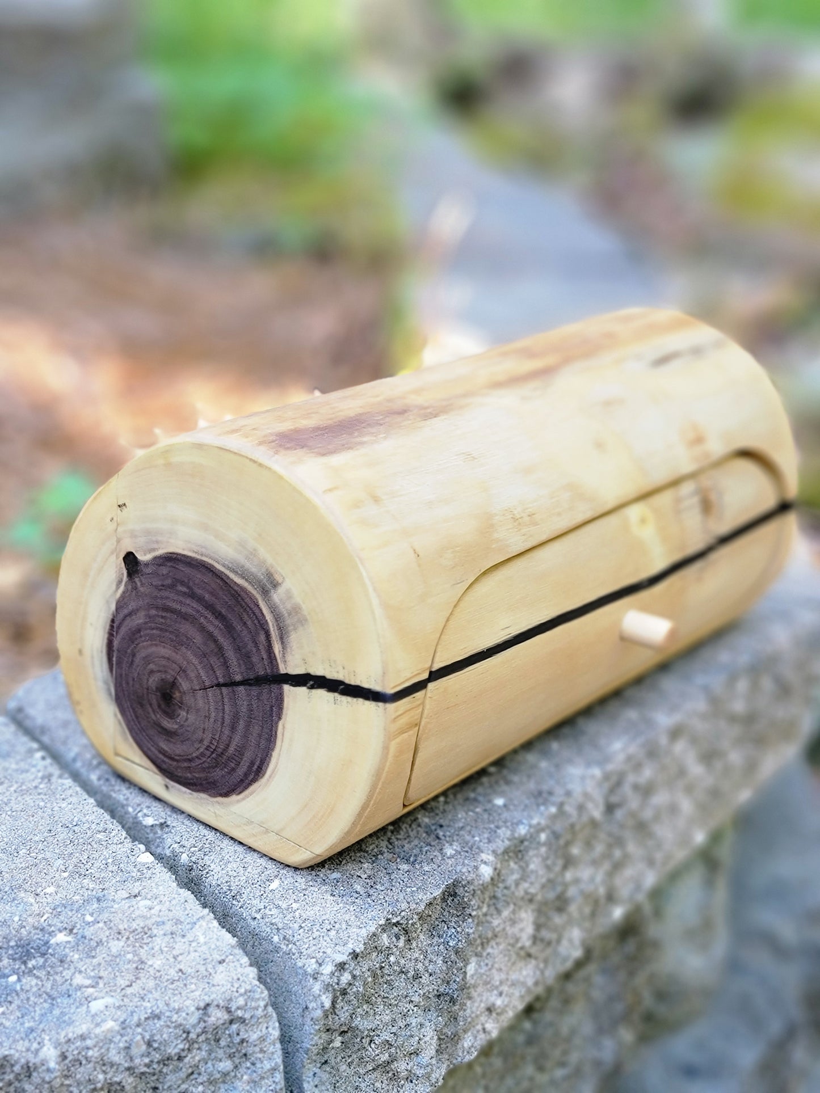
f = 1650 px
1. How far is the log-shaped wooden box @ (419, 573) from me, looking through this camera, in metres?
Its depth is about 0.452 m.
